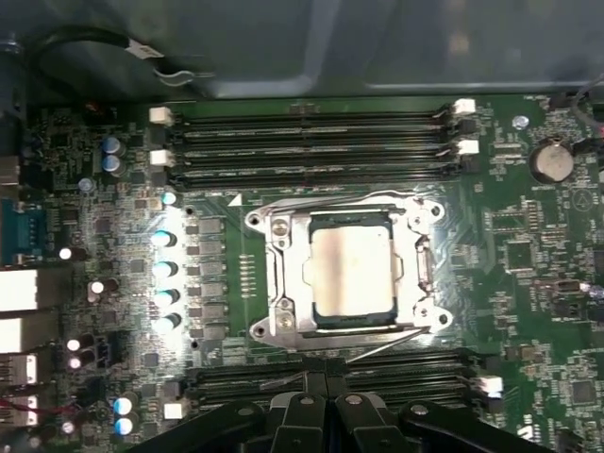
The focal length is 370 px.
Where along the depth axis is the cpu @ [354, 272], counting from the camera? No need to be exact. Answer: Around 187 mm
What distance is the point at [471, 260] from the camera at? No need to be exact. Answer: Around 200 mm
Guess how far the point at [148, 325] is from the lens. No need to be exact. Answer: Around 186 mm
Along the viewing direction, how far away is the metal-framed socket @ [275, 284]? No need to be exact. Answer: Around 188 mm
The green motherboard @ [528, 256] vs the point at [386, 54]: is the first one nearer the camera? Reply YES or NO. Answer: NO
